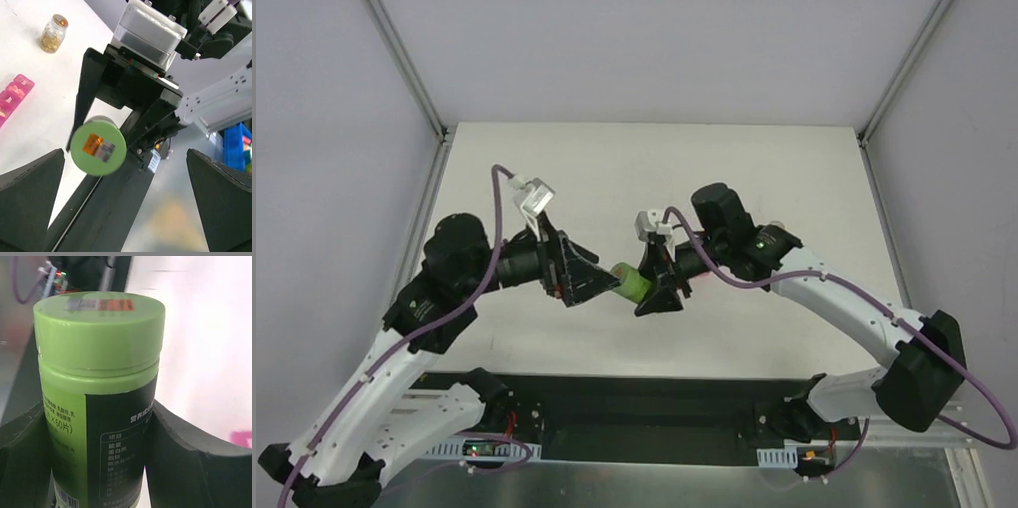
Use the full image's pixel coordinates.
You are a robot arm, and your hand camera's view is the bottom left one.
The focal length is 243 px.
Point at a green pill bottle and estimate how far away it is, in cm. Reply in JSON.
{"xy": [97, 387], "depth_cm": 8.2}
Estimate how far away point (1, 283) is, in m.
0.53
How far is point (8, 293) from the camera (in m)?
0.52
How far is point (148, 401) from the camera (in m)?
0.10
